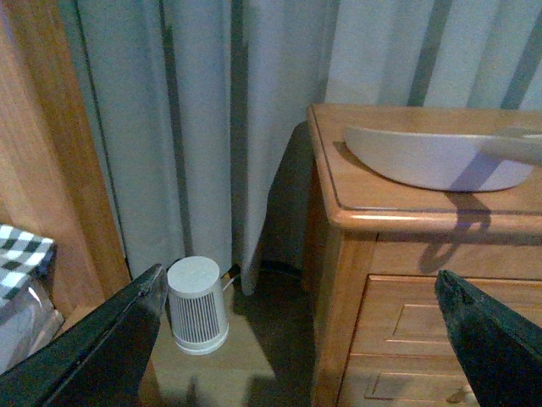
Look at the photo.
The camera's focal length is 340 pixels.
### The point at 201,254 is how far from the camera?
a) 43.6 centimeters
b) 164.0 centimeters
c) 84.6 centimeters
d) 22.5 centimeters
c)

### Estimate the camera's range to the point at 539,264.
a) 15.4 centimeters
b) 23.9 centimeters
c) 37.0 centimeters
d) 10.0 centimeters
c)

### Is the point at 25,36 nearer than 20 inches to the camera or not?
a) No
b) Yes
b)

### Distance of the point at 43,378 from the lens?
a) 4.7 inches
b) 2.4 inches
b)

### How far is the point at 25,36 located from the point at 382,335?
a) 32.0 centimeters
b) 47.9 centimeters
b)

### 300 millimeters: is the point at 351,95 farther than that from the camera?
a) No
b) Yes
b)

